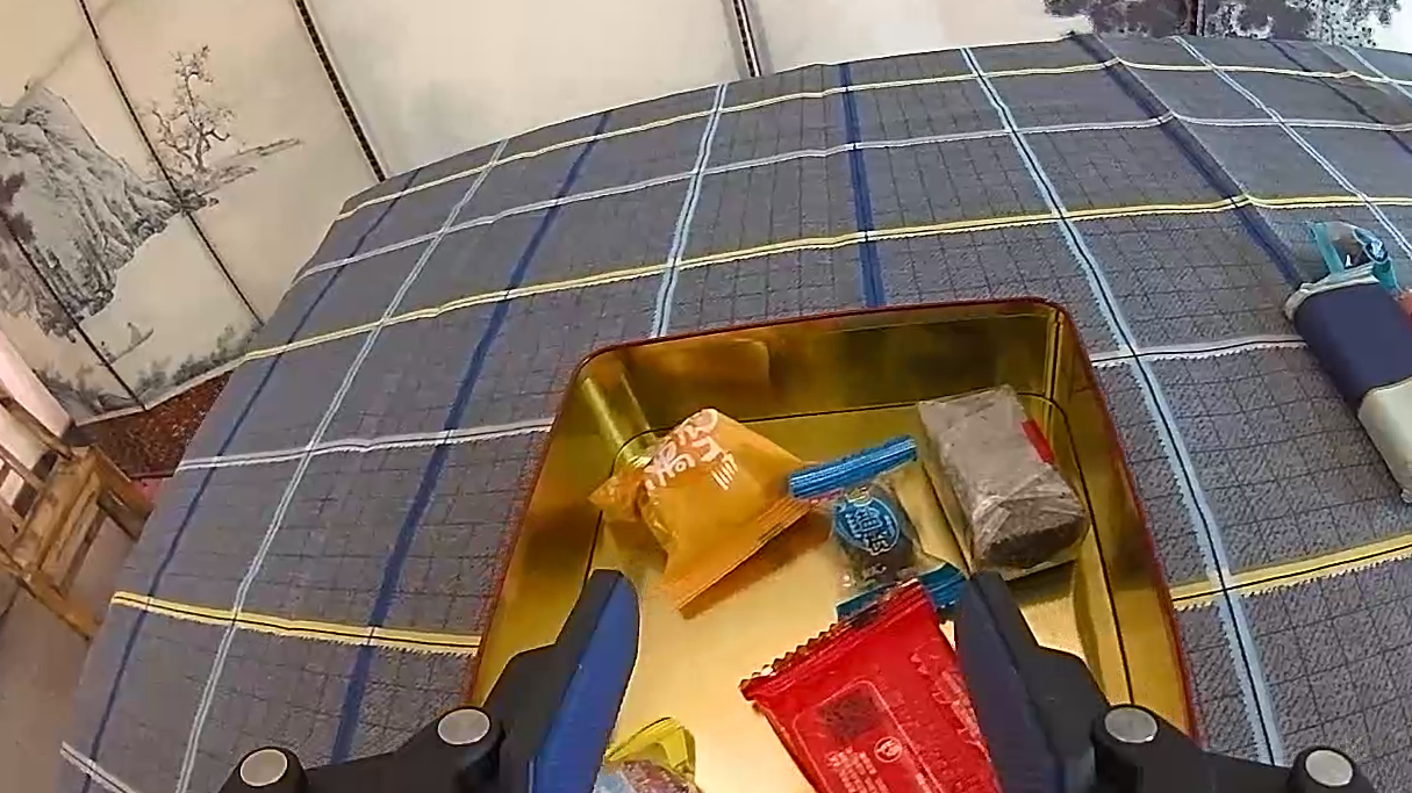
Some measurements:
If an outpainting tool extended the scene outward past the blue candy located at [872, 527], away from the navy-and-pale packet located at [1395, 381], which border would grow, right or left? left
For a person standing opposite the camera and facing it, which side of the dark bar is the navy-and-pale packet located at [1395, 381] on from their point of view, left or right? left
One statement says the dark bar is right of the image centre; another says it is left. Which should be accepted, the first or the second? the first
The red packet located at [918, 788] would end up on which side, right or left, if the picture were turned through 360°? right
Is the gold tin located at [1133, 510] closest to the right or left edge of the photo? right
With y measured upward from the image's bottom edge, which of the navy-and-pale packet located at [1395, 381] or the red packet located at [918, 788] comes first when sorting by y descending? the navy-and-pale packet
